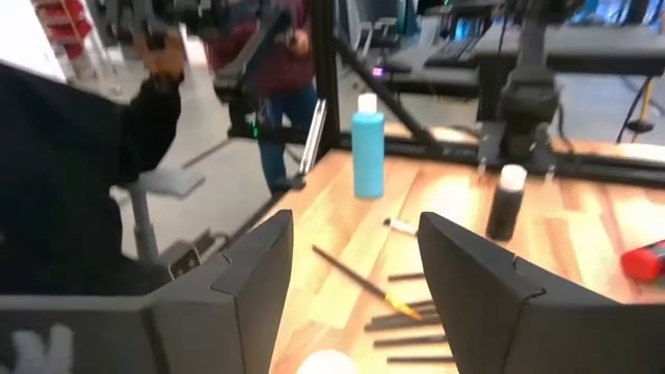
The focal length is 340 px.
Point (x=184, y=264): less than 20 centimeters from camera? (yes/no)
no
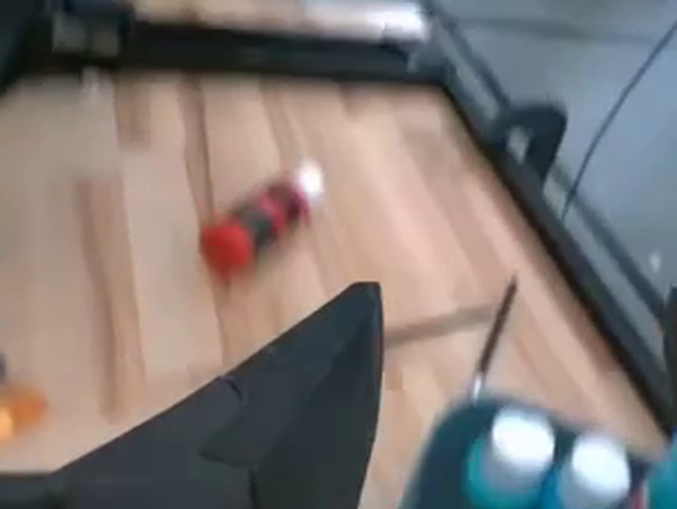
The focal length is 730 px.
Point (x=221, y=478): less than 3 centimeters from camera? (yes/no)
no
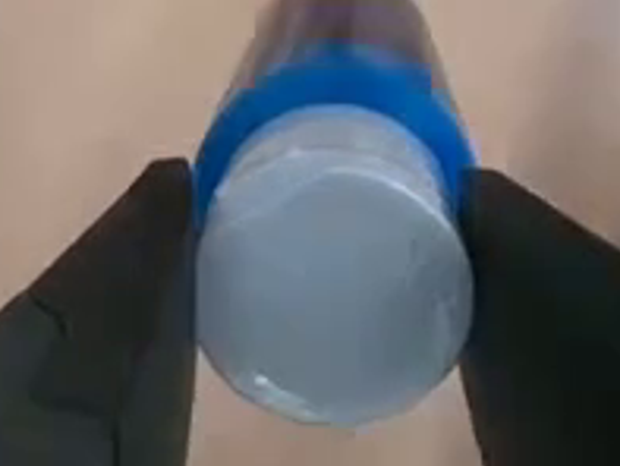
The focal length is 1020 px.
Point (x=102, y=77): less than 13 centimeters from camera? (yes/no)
no
